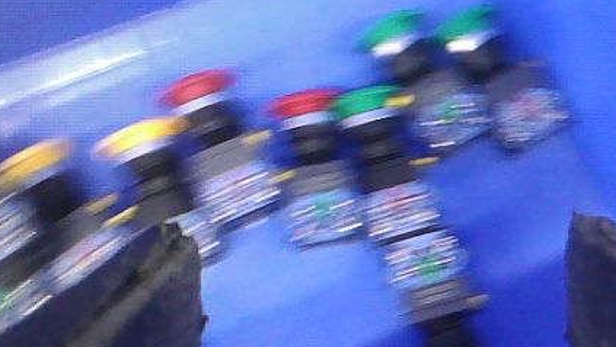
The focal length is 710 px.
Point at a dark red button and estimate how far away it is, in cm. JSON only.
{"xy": [206, 83], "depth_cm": 36.0}
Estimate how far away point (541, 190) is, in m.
0.380
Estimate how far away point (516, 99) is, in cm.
36.4
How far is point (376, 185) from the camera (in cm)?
34.6
